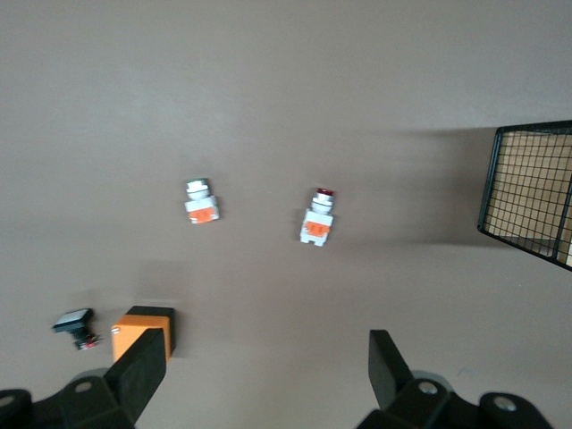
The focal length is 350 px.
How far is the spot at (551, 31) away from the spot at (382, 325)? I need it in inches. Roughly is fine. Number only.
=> 19
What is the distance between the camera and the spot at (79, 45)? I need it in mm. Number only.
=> 477
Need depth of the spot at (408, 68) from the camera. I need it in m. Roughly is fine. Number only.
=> 0.49
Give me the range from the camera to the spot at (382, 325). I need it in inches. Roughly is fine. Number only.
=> 22
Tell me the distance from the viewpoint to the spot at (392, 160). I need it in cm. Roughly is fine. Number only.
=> 51
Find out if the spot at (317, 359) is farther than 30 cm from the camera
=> Yes
